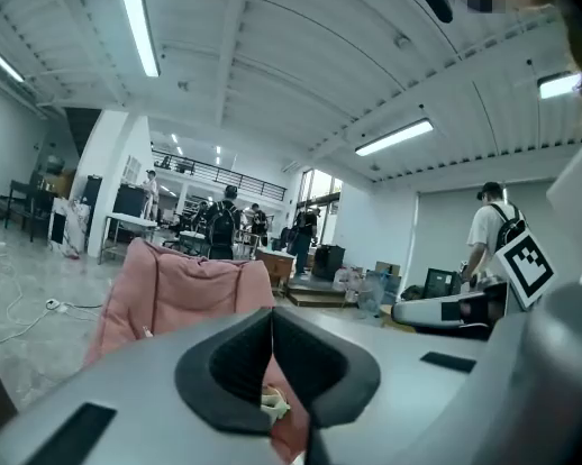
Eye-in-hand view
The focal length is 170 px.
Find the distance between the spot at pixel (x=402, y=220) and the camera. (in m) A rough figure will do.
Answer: Roughly 3.22 m.
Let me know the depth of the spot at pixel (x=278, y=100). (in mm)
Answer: Close to 1982 mm.
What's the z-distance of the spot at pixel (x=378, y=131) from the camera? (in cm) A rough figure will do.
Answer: About 221 cm from the camera.
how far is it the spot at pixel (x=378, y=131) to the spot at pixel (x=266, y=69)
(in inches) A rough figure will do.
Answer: Estimated: 70 in.
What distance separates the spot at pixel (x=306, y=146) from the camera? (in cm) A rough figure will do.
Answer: I'd estimate 306 cm.
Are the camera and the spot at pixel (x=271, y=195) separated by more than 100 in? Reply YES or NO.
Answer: YES
